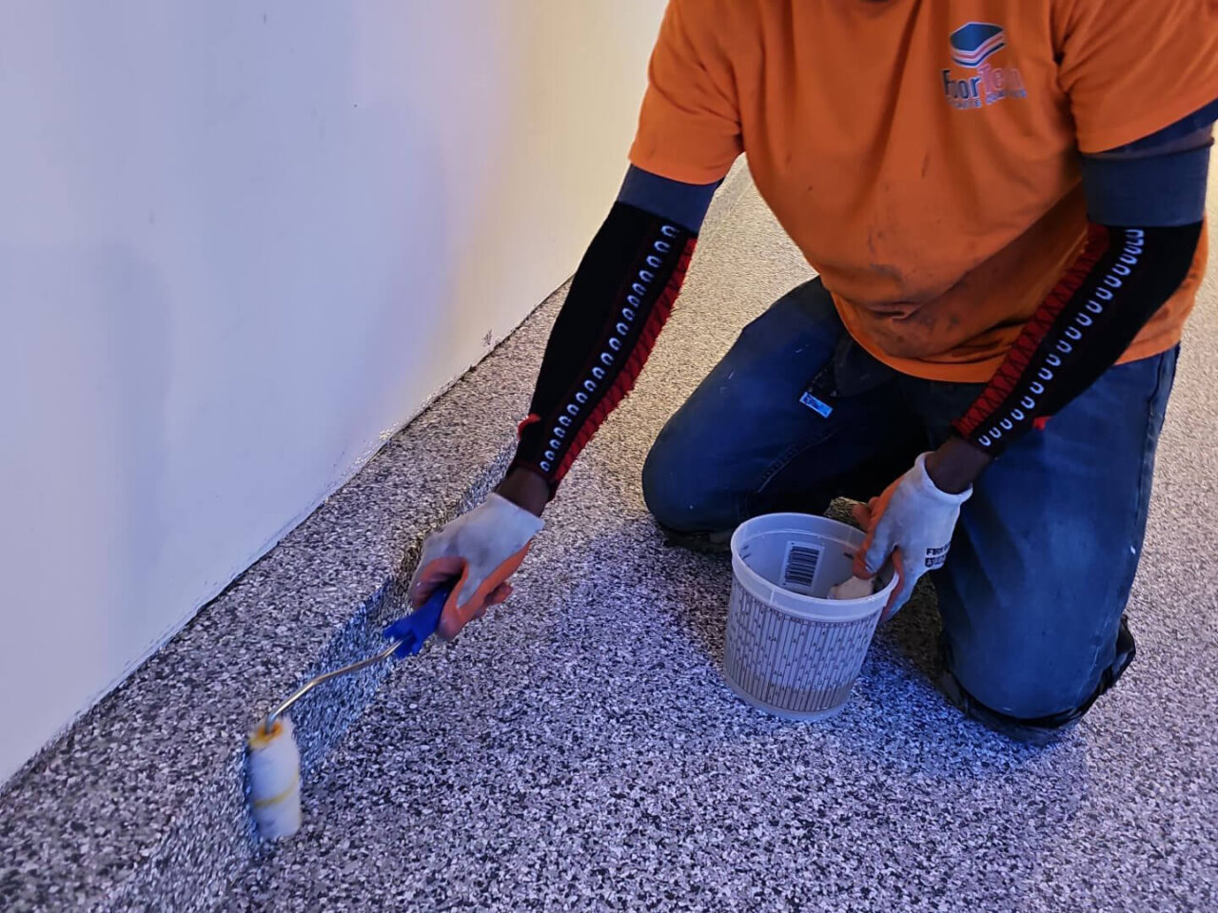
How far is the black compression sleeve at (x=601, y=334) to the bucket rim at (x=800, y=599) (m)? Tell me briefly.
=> Roughly 0.31 m in a straight line.
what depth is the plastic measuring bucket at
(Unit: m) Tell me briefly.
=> 1.42 m from the camera.
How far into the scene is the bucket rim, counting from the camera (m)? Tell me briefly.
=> Roughly 1.40 m from the viewpoint.
